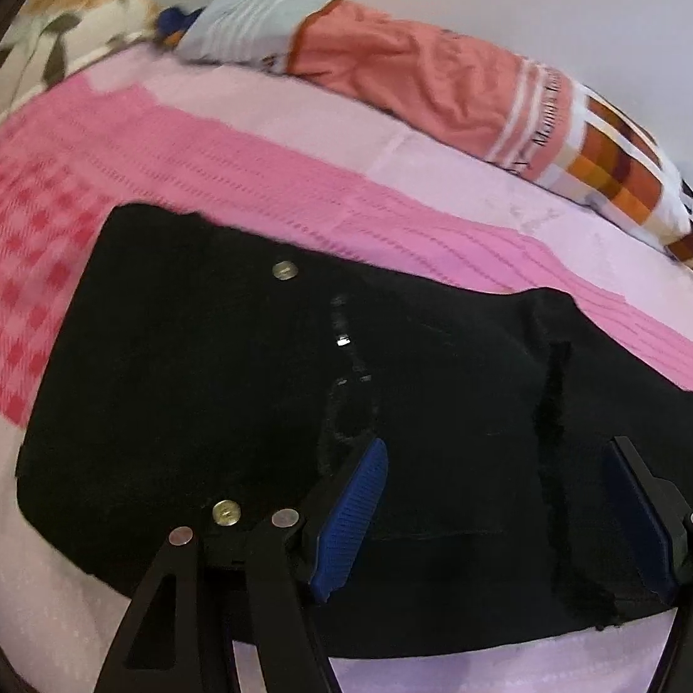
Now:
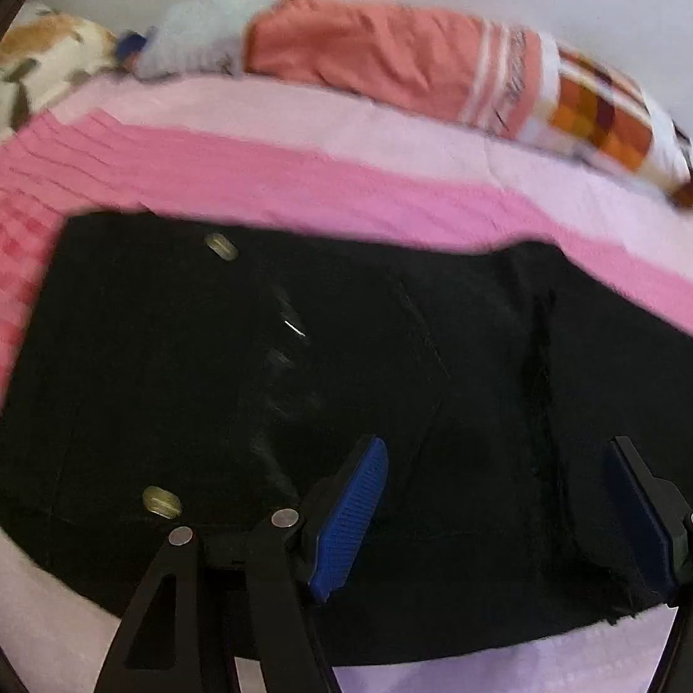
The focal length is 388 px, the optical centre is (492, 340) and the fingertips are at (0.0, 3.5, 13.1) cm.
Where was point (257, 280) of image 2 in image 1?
[299, 300]
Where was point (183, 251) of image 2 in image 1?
[228, 260]
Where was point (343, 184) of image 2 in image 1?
[381, 212]
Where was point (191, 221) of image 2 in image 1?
[239, 230]
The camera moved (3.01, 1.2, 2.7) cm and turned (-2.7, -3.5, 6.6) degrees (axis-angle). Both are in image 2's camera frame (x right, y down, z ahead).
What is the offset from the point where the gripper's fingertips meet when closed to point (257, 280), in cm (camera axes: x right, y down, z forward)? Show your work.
In image 1: (299, 300)
Lens distortion: too large to triangulate
Estimated depth ≈ 14.9 cm
Right of the camera ≈ -10.5 cm
Down from the camera ≈ -2.7 cm
From the fingertips = (right, down, depth) − fingertips = (-10.5, -2.7, 14.9) − (0.0, 3.5, 13.1) = (-10.5, -6.2, 1.8) cm
Between the fingers? no
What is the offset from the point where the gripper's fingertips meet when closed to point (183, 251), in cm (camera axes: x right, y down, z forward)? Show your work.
In image 1: (228, 260)
Lens distortion: too large to triangulate
Estimated depth ≈ 12.9 cm
Right of the camera ≈ -13.8 cm
Down from the camera ≈ -4.0 cm
From the fingertips = (right, down, depth) − fingertips = (-13.8, -4.0, 12.9) − (0.0, 3.5, 13.1) = (-13.8, -7.5, -0.2) cm
Between the fingers? no
